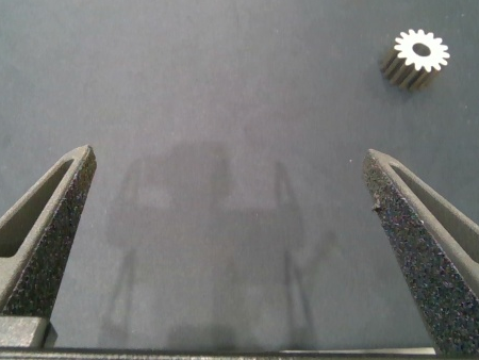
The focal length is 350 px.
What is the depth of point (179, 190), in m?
0.244
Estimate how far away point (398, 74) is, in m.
0.274
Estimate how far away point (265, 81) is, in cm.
28.1
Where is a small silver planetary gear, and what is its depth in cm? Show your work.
Pixel: (416, 58)
Opposite edges: (392, 83), (433, 38)
Apparent size = sqrt((433 - 392)^2 + (83 - 38)^2) = 61 px
Physical size: about 4.6 cm
Depth = focal length * physical size / apparent size = 350 * 4.6 / 61 = 26.4 cm
